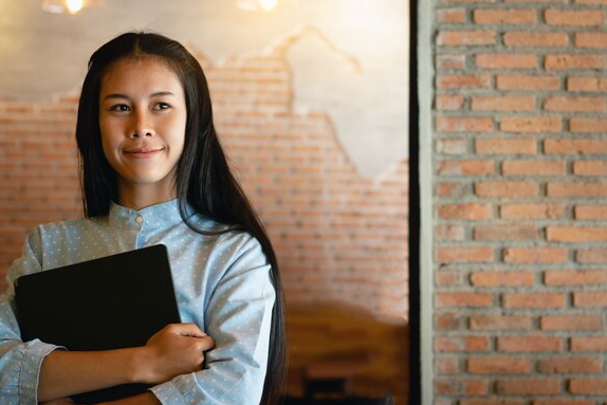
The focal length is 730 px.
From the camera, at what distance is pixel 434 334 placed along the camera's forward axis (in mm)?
2853

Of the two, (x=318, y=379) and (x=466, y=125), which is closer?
(x=466, y=125)

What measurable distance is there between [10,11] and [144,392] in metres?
2.97

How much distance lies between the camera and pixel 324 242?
11.7 feet

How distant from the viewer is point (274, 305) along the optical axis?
152 cm

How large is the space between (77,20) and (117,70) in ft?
7.86

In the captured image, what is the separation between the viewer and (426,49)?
9.44ft

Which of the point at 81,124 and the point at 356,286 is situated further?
the point at 356,286

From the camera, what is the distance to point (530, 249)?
2.85m

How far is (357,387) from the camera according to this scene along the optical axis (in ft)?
11.2

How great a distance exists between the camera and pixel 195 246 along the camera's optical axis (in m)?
1.43

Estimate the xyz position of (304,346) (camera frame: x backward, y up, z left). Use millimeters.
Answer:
(-3490, -685, -2)

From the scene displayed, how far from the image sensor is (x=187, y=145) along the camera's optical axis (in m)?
1.49

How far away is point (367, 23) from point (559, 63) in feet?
3.28

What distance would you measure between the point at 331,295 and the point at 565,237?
1.15 m

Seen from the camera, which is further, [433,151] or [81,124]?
[433,151]

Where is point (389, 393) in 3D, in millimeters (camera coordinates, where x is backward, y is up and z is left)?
(-3262, -850, -383)

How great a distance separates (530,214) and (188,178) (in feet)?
5.76

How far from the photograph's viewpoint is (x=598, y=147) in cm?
287

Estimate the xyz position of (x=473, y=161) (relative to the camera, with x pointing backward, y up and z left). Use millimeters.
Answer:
(-2853, 160, -659)

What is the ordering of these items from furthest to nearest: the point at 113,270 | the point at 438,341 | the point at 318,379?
1. the point at 318,379
2. the point at 438,341
3. the point at 113,270

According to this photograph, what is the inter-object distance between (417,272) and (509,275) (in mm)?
394

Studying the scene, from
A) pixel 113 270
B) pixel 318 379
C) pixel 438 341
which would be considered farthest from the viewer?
pixel 318 379
